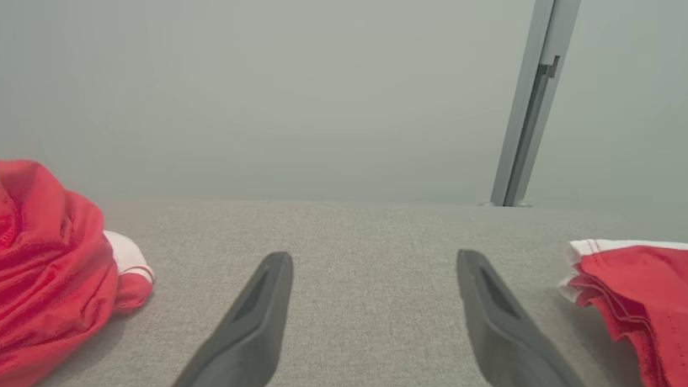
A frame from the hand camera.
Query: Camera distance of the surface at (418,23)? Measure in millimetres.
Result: about 627 mm
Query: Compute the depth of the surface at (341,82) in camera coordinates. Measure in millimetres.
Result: about 660 mm
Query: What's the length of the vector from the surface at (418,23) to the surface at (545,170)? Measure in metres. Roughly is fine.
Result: about 0.36 m
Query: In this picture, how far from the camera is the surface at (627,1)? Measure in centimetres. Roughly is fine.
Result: about 62 cm
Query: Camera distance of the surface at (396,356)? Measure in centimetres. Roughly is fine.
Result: about 24 cm
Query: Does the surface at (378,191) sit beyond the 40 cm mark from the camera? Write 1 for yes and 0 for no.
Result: 1
